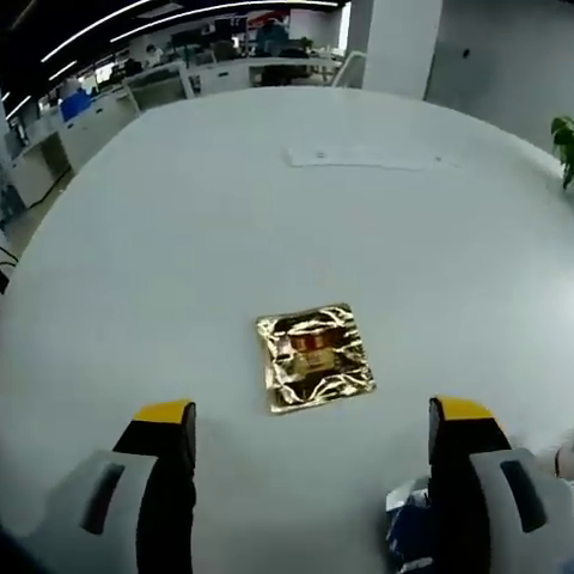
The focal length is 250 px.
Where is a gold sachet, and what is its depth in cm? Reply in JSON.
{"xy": [318, 367], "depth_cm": 14.8}
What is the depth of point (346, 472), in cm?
11.3
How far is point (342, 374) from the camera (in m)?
0.146
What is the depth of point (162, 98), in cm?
109.2
